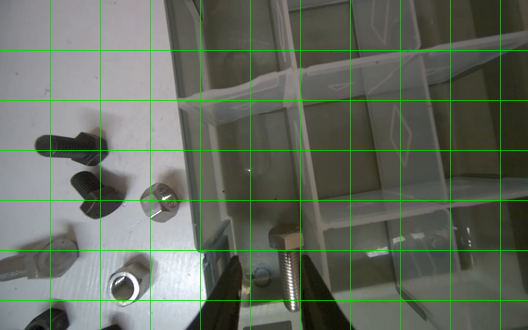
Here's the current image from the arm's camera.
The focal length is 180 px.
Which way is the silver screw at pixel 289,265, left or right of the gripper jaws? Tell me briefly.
My answer: right.
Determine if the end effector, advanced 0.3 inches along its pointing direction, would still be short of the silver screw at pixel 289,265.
yes
